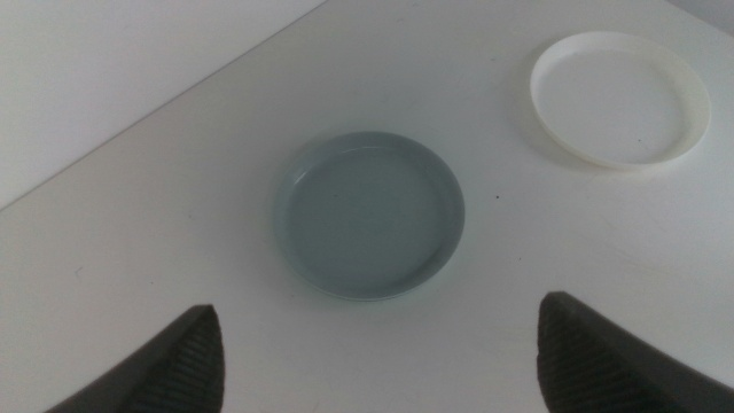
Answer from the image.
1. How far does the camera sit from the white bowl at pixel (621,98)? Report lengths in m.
0.590 m
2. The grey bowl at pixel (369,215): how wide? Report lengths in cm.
19.2 cm
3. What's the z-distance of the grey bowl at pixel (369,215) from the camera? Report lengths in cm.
52.8 cm
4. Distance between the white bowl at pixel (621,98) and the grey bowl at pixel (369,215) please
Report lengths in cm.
31.9 cm
